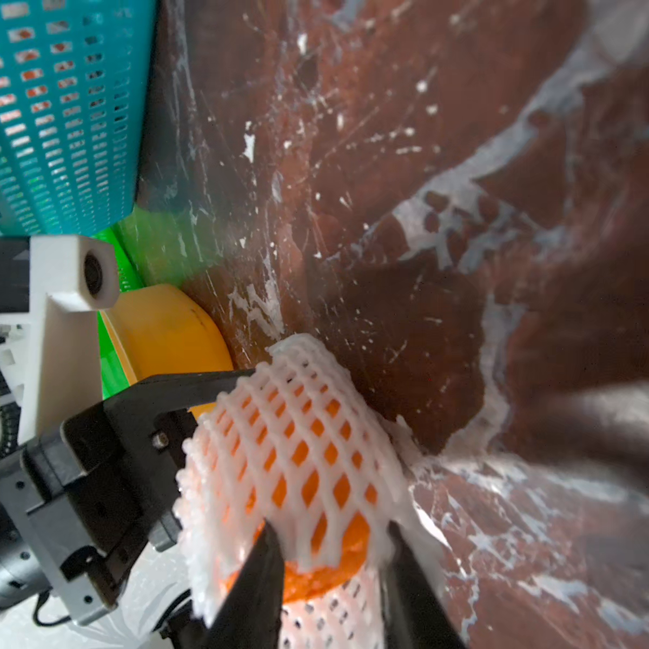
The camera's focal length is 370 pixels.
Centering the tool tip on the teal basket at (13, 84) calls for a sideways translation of 5.4 inches left.
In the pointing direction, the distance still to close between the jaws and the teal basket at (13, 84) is 4.7 inches.
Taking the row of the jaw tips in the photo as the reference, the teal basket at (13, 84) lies above it.
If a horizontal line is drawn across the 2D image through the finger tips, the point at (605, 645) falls below it.
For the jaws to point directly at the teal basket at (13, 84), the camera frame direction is up.
